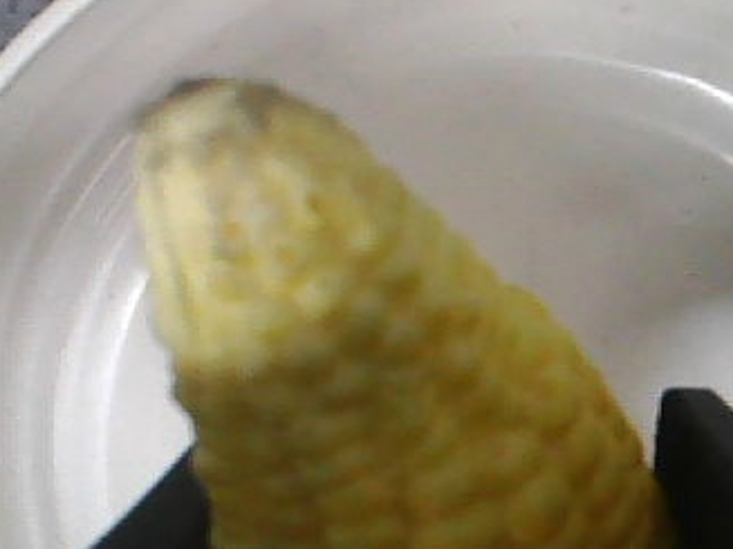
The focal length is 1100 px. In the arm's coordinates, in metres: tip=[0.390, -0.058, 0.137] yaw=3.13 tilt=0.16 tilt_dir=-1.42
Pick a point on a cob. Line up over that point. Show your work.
Cob: at (444, 536)
Going straight down, the gripper lands at: (462, 467)
Error right in the image: about -0.001 m
Error up in the image: about 0.010 m, after correcting for the viewing angle (in raw pixels, the point is below the landing spot)
Image right, in the arm's axes = (cos(yaw), sin(yaw)) = (cos(3.13), sin(3.13)) = (-1.000, 0.012)
Image up, in the arm's axes = (-sin(yaw), cos(yaw)) = (-0.012, -1.000)
Move = error right * image right + error up * image up = -0.001 * (-1.000, 0.012) + 0.010 * (-0.012, -1.000) = (0.001, -0.010) m
Target = tip + move = (0.390, -0.058) + (0.001, -0.010) = (0.391, -0.068) m
Distance to move = sqrt(0.001^2 + (-0.010)^2) = 0.010 m
Lined up before the move (within 0.02 m)? 0.010 < 0.02, so yes
